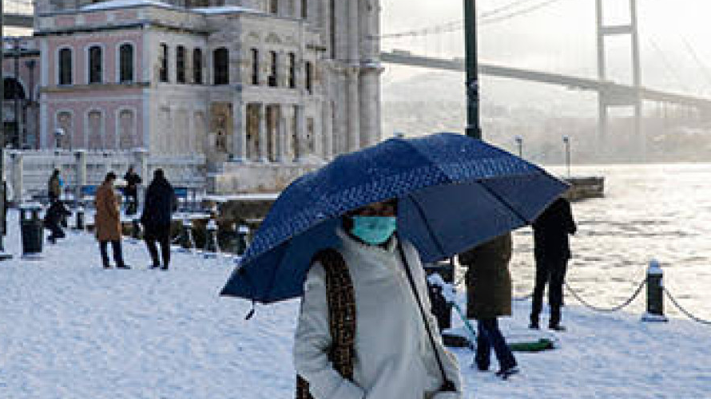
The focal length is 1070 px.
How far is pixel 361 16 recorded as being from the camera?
6872 cm

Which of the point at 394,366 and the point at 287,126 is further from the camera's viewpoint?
the point at 287,126

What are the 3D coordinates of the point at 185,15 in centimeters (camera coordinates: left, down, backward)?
(795, -865, -4936)

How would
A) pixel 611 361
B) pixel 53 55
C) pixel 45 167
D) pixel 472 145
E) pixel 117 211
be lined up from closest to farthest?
1. pixel 472 145
2. pixel 611 361
3. pixel 117 211
4. pixel 45 167
5. pixel 53 55

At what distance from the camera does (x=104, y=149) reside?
45.5 meters

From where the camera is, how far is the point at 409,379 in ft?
10.9

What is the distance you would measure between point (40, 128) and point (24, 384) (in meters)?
44.5

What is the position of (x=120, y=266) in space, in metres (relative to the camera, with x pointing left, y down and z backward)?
(3.84, 1.11, -17.25)

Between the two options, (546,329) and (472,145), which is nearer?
(472,145)

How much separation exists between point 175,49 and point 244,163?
669 cm

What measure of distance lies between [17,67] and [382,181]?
2257 inches

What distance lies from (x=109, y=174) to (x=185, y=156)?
28.9 metres

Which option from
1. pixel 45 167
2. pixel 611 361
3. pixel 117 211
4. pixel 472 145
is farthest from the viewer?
pixel 45 167

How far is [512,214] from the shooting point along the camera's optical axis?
14.2 ft

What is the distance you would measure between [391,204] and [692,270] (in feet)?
80.5

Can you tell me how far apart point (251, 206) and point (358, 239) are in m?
37.2

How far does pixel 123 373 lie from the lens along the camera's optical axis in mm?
8631

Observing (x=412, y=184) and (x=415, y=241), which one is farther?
(x=415, y=241)

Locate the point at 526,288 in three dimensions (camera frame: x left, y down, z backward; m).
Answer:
(-3.24, 1.69, -21.32)

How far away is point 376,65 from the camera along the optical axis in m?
69.2

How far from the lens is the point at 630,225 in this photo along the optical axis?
43.1m

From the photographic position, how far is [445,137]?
3.96 m

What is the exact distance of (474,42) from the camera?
10.2m
